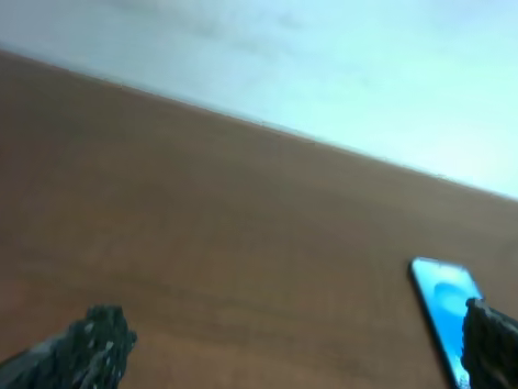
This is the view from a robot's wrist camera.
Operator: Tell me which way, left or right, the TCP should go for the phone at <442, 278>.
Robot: right
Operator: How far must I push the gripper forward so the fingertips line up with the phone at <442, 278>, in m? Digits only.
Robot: 0.242
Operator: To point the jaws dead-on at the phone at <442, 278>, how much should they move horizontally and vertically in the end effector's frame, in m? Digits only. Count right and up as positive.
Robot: 0.159, -0.179
